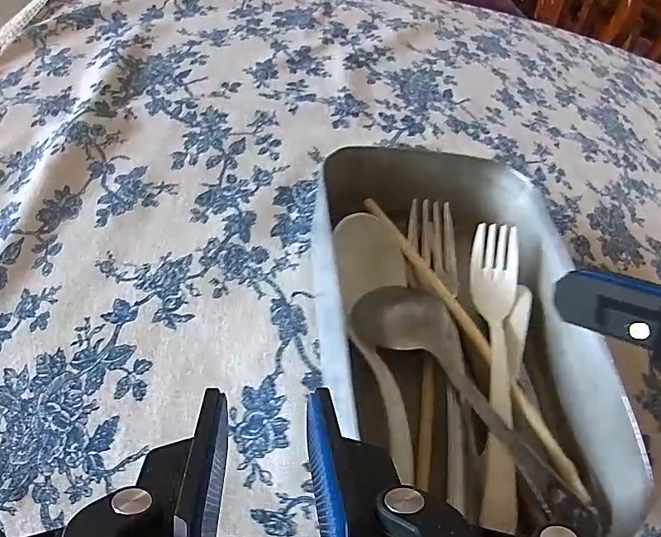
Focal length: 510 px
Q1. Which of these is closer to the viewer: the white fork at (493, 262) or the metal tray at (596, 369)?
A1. The metal tray.

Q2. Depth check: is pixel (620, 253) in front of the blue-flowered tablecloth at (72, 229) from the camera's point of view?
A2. No.

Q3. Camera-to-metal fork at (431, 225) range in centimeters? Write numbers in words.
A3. Twenty-eight centimetres.

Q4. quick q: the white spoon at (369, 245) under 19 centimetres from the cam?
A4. No.

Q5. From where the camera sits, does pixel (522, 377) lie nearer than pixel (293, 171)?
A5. Yes.

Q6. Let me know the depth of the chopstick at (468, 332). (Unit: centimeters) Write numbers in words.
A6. Twenty-four centimetres.

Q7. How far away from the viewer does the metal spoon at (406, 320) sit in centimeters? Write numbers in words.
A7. Twenty-four centimetres.

